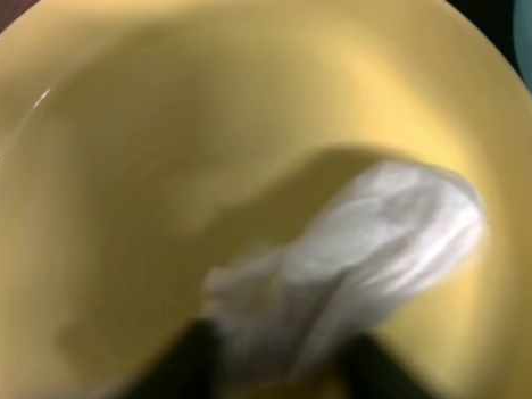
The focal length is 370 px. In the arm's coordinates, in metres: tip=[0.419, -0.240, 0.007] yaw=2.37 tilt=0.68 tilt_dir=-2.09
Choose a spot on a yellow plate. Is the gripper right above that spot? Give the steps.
Yellow plate: pixel (152, 130)
Going straight down, the gripper lands at: (267, 336)
Offset right in the image ~ -0.039 m
Offset up in the image ~ 0.060 m
Image right, in the arm's axes = (cos(yaw), sin(yaw)) = (cos(2.37), sin(2.37)) = (-0.717, 0.697)
Image up, in the arm's axes = (-sin(yaw), cos(yaw)) = (-0.697, -0.717)
Move = offset right * image right + offset up * image up = -0.039 * (-0.717, 0.697) + 0.060 * (-0.697, -0.717) = (-0.014, -0.070) m
New position = tip + move = (0.419, -0.240) + (-0.014, -0.070) = (0.405, -0.310) m
Length of the move = sqrt((-0.014)**2 + (-0.070)**2) = 0.071 m
Lined up (within 0.02 m)? 0.071 >= 0.02, so no
